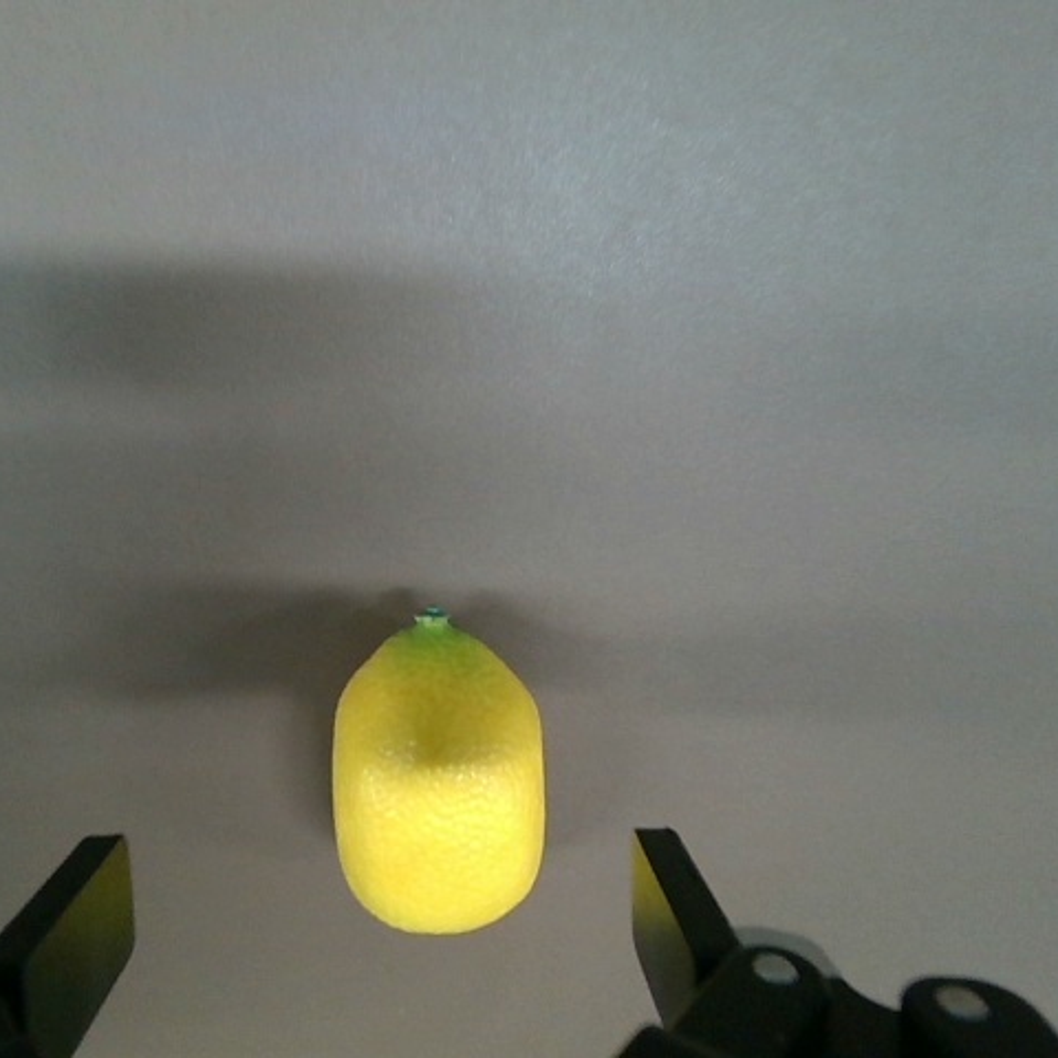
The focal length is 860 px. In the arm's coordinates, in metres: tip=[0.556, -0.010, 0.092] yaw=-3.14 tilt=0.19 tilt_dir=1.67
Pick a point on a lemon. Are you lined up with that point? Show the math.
Lemon: at (437, 748)
Going straight down, the gripper lands at: (391, 681)
Error right in the image ≈ 0.012 m
Error up in the image ≈ -0.012 m
Image right, in the arm's axes = (cos(yaw), sin(yaw)) = (cos(-3.14), sin(-3.14)) = (-1.000, -0.002)
Image up, in the arm's axes = (-sin(yaw), cos(yaw)) = (0.002, -1.000)
Move = error right · image right + error up · image up = 0.012 · (-1.000, -0.002) + (-0.012) · (0.002, -1.000) = (-0.012, 0.012) m
Target = tip + move = (0.556, -0.010) + (-0.012, 0.012) = (0.544, 0.002) m
Distance to move = √((-0.012)² + 0.012²) = 0.017 m
Lined up (within 0.02 m)? 0.017 < 0.02, so yes
